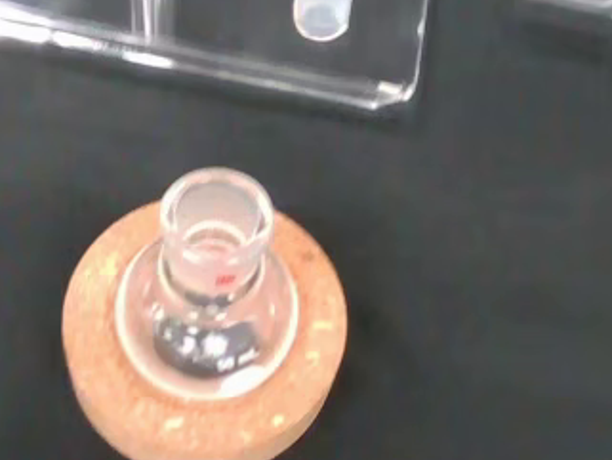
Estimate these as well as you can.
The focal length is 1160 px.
(1) Which has more distance from the camera: the point at (296, 142) or the point at (292, 270)?
Solution: point at (296, 142)
(2) Given the point at (159, 361) and the point at (380, 313), return the one farther from the camera.
Solution: point at (380, 313)
(3) Would you say the point at (267, 176) sits under 180 millimetres away from the camera? Return a boolean.
Solution: False
(4) For this image, is the point at (420, 445) less than 500 millimetres away from the camera? Return a boolean.
Solution: True
